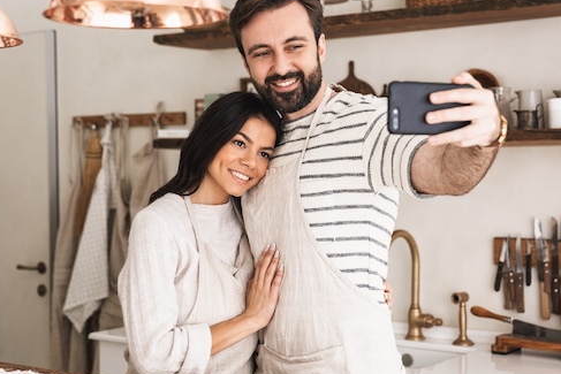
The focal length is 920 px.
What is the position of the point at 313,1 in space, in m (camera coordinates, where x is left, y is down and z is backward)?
(-0.08, -0.44, -2.17)

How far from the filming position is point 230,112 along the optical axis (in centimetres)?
217

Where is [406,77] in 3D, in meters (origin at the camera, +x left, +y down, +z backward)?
(-0.45, -0.39, -3.33)

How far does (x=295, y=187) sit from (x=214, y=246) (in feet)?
0.86

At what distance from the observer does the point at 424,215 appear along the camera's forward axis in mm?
3309

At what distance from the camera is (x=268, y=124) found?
2169mm

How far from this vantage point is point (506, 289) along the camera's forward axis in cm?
311

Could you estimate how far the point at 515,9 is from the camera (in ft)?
9.35

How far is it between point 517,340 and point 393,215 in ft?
3.64

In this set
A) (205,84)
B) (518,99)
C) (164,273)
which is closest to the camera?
(164,273)

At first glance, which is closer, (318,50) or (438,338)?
(318,50)

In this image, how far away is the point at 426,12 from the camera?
9.84 feet

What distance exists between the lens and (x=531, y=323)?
3.03 metres

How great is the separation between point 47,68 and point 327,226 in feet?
8.68

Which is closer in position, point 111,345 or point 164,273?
point 164,273

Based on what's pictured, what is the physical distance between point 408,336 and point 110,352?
1104 mm

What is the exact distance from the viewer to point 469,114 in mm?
1481

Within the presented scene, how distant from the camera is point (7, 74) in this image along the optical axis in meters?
4.43

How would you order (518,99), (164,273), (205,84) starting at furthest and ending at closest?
(205,84)
(518,99)
(164,273)

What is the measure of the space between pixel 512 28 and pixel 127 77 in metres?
1.76

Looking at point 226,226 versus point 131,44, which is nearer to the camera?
point 226,226

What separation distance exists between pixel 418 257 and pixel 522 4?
0.95 m

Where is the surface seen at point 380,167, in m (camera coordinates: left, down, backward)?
(-0.21, -0.04, -1.92)
